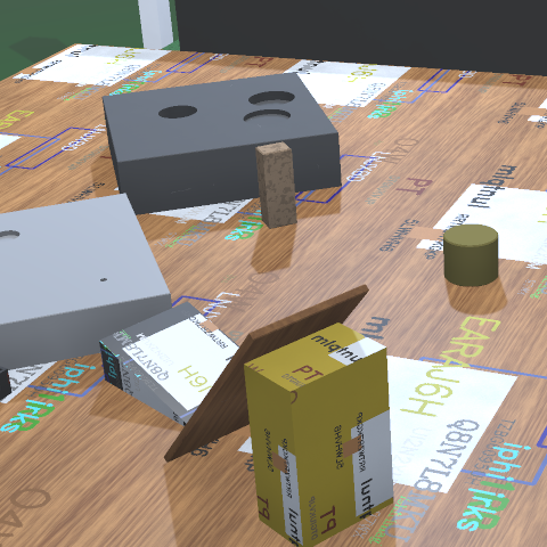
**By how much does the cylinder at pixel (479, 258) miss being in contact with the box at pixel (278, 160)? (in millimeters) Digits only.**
134

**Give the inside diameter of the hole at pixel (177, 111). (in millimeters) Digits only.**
31

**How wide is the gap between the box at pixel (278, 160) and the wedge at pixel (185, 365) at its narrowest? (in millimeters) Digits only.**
165

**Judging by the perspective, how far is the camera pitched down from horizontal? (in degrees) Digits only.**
25

